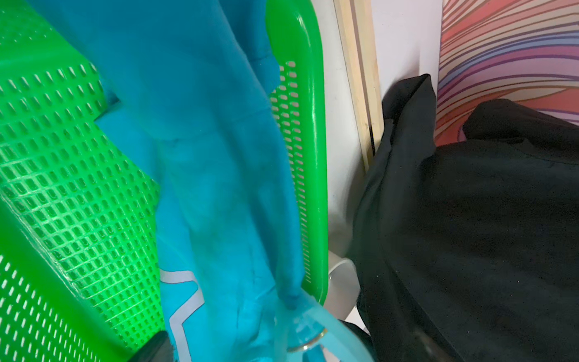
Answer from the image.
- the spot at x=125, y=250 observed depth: 10.1 in
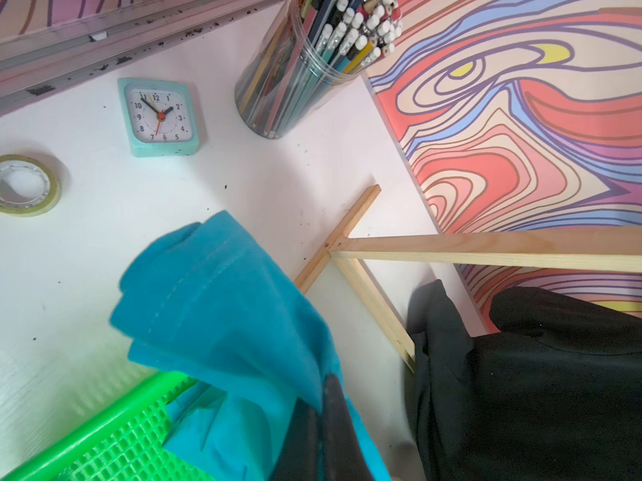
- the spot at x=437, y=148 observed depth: 19.8 in
